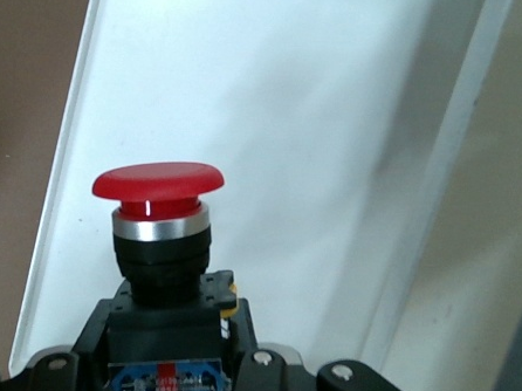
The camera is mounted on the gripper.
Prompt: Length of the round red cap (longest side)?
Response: 36 millimeters.

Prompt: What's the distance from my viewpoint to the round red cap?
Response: 129 millimeters.

